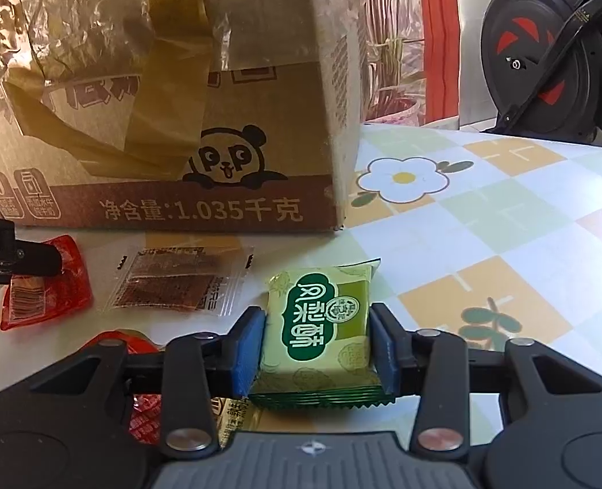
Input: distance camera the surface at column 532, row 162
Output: Around 9.9 inches.
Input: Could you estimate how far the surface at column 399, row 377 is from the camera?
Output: Around 3.6 inches.
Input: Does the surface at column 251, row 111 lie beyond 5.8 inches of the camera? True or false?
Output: True.
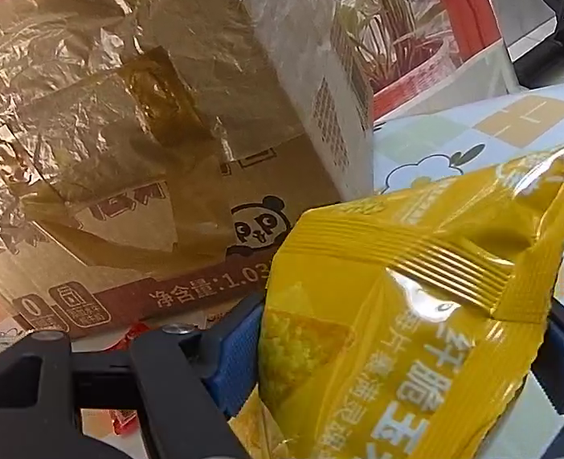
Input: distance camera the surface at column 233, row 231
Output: Around 13.5 inches.
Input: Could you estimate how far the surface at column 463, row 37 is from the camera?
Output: Around 41.5 inches.
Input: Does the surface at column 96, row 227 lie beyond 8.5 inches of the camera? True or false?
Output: True.
